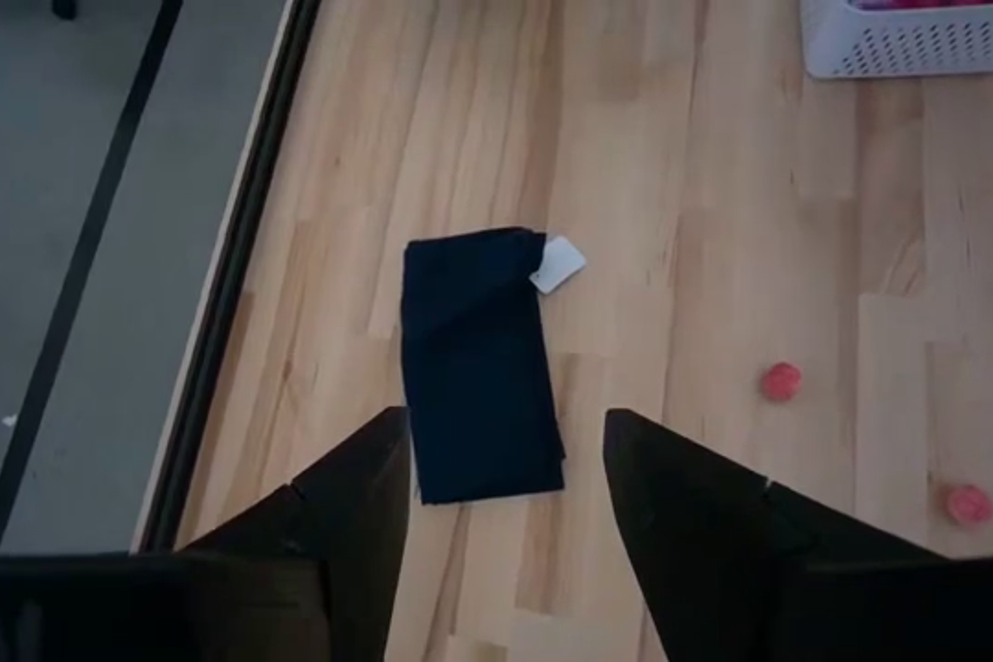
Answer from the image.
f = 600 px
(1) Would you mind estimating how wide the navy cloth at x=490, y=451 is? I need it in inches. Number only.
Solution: 4.5
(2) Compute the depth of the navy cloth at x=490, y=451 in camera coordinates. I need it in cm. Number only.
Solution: 46.2
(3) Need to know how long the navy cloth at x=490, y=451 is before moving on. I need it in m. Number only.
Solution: 0.217
